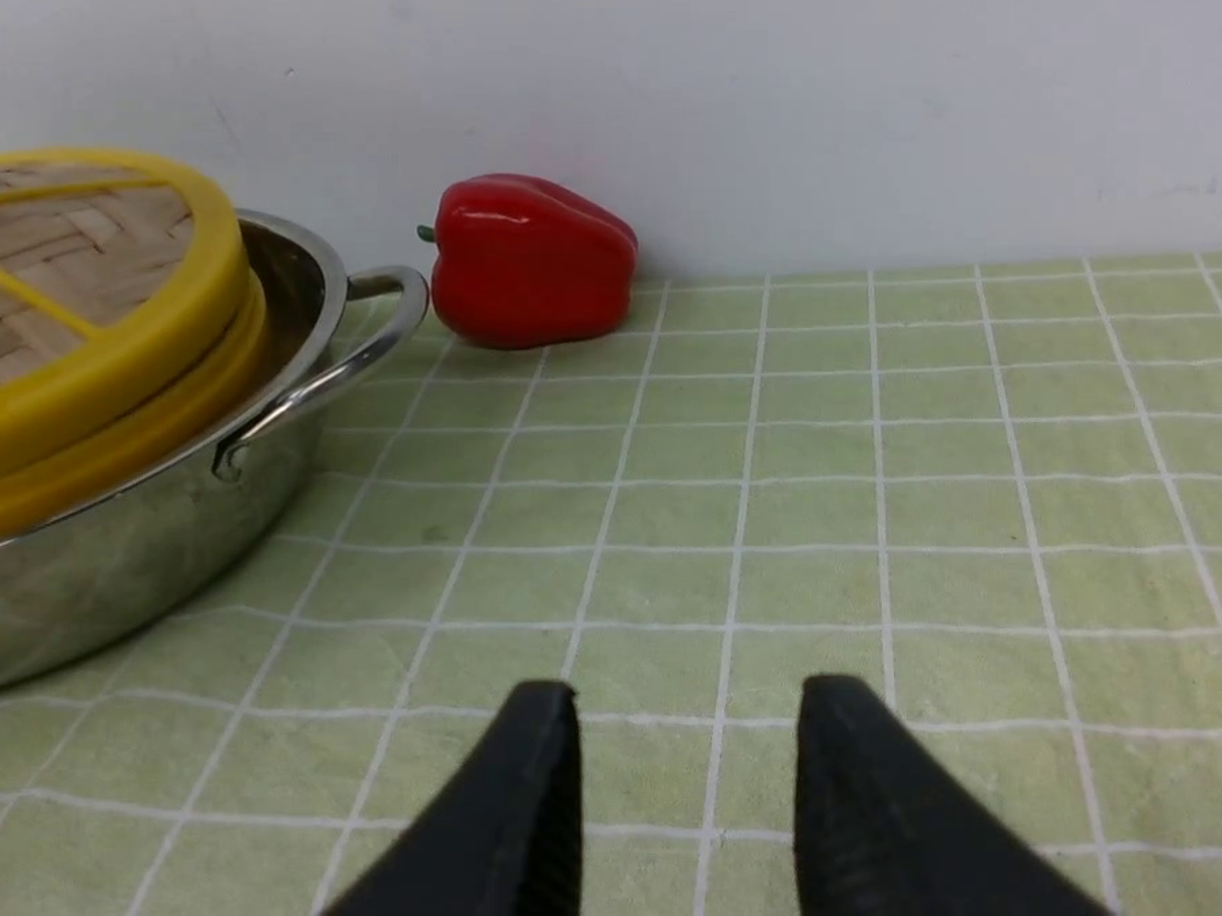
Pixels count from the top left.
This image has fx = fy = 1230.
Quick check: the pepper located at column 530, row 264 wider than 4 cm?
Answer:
Yes
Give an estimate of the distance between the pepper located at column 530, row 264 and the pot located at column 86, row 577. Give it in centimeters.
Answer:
20.1 cm
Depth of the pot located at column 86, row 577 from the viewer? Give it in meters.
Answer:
0.315 m
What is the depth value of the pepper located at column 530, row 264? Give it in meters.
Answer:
0.456 m
